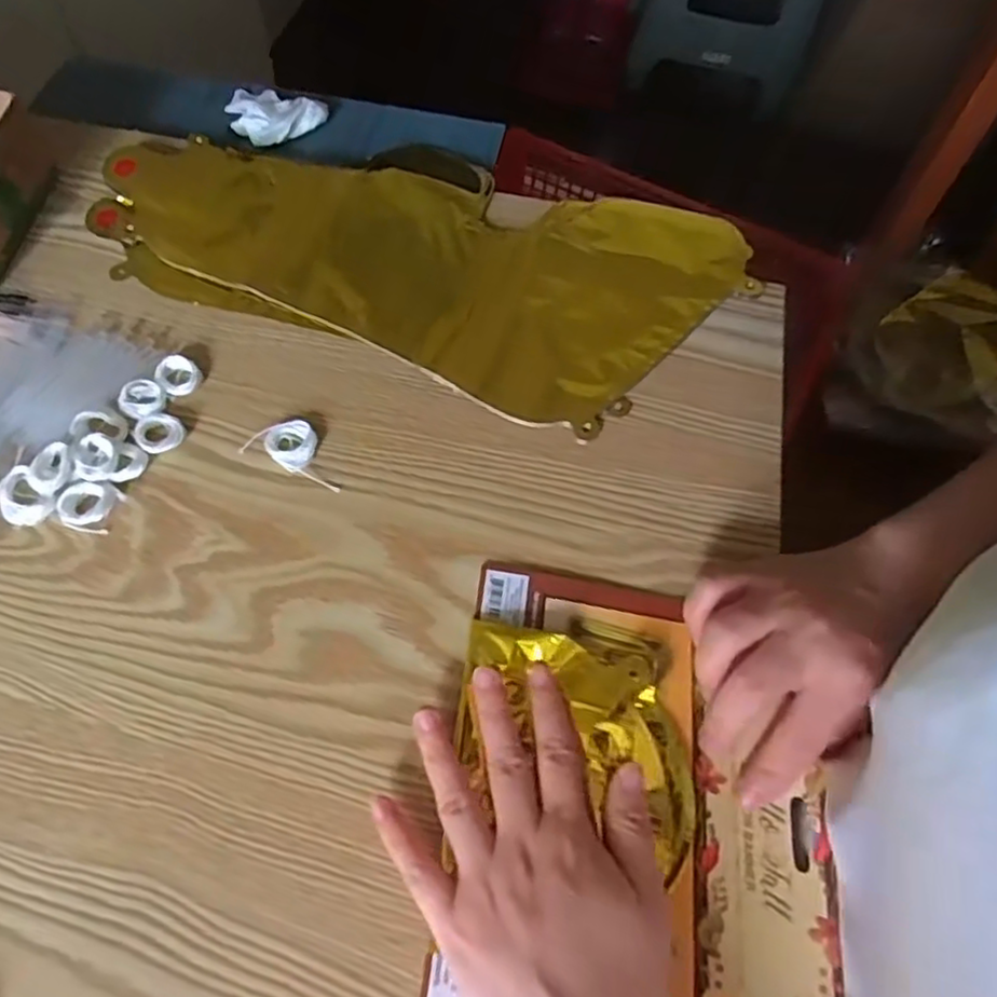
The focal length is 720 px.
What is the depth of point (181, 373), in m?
0.441
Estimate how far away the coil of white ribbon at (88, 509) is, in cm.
40.4
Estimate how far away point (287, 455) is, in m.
0.416
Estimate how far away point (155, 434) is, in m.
0.420
